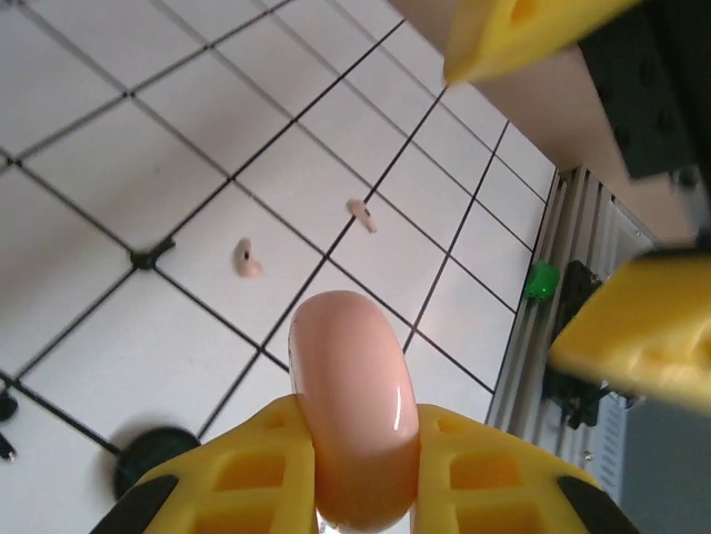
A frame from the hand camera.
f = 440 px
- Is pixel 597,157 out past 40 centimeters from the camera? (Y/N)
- Y
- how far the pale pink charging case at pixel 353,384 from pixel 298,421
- Roughly 1.3 centimeters
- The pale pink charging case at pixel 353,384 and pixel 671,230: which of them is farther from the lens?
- Pixel 671,230
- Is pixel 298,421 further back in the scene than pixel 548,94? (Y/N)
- N
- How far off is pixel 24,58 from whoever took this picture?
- Roughly 31.0 centimeters
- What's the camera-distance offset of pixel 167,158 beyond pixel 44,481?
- Roughly 10.8 centimeters
